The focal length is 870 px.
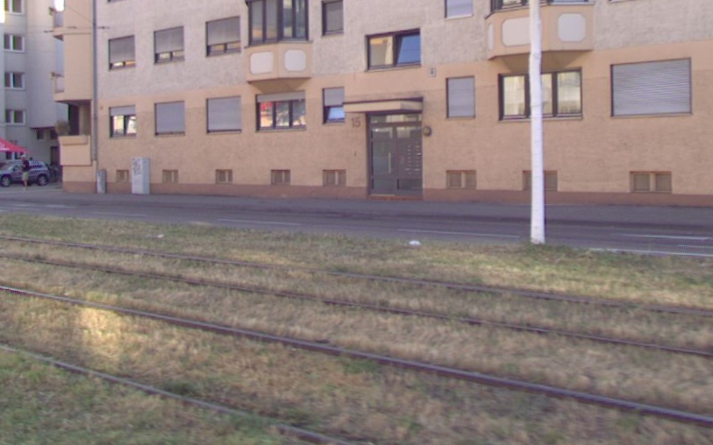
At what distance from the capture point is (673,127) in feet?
66.4

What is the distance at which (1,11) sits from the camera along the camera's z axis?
2403 inches

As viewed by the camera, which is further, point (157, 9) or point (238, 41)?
point (157, 9)

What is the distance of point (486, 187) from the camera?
23.8 meters

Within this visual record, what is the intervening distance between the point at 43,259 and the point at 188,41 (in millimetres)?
19496

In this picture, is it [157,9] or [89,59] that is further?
[89,59]

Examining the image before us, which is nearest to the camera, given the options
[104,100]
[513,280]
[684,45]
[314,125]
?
[513,280]

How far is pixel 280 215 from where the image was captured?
26.4 meters

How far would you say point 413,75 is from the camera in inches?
994

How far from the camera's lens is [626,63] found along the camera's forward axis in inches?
821

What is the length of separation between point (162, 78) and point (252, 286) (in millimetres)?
24286

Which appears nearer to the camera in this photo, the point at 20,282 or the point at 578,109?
the point at 20,282

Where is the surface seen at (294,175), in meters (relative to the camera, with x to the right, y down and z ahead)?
(-2.06, -1.50, 28.78)

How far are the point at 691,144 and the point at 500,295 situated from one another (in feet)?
41.0

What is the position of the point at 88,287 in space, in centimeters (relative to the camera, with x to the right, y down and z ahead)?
(-327, 77, 1070)

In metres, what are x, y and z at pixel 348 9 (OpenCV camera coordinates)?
(-0.25, -6.45, 26.69)

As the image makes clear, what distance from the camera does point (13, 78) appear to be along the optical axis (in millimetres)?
63034

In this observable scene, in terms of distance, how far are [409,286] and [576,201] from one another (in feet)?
42.0

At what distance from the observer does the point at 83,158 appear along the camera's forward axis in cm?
3718

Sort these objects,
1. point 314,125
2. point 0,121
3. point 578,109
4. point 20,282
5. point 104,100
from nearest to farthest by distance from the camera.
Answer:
point 20,282, point 578,109, point 314,125, point 104,100, point 0,121

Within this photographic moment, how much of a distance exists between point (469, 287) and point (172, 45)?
25.5 m

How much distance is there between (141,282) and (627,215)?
13650 millimetres

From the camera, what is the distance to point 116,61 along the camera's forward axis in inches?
1396
